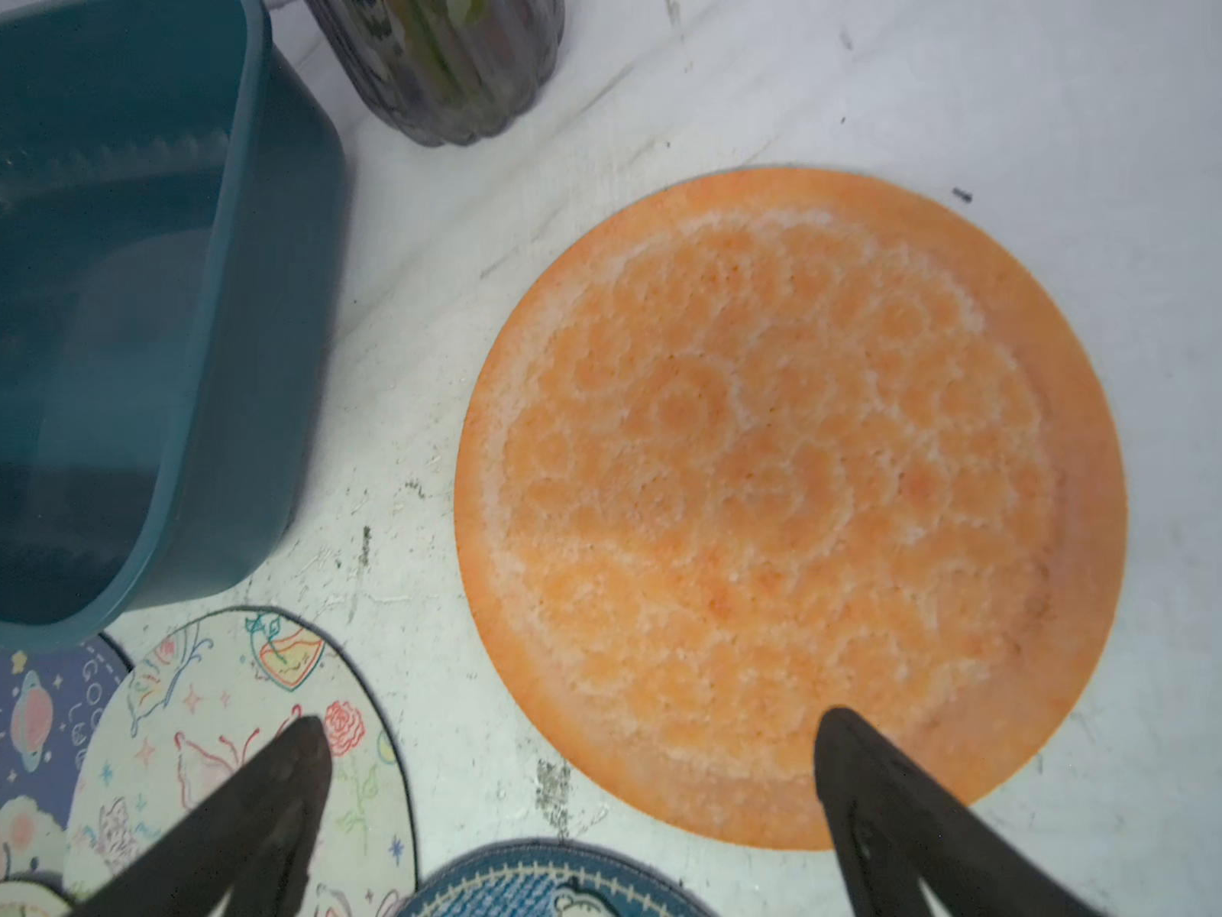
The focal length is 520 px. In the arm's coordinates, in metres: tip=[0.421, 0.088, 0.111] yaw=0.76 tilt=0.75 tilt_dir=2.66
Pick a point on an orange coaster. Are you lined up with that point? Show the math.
Orange coaster: at (787, 491)
Where the gripper would land if lowered vertically: (645, 672)
Error right in the picture ≈ 0.049 m
Error up in the picture ≈ 0.056 m
Picture right, in the arm's axes = (cos(yaw), sin(yaw)) = (cos(0.76), sin(0.76)) = (0.725, 0.689)
Picture up, in the arm's axes = (-sin(yaw), cos(yaw)) = (-0.689, 0.725)
Move = error right * picture right + error up * picture up = 0.049 * (0.725, 0.689) + 0.056 * (-0.689, 0.725) = (-0.003, 0.074) m
Target = tip + move = (0.421, 0.088) + (-0.003, 0.074) = (0.418, 0.162) m
Distance to move = sqrt((-0.003)^2 + 0.074^2) = 0.074 m
Lined up (within 0.02 m)? 0.074 >= 0.02, so no
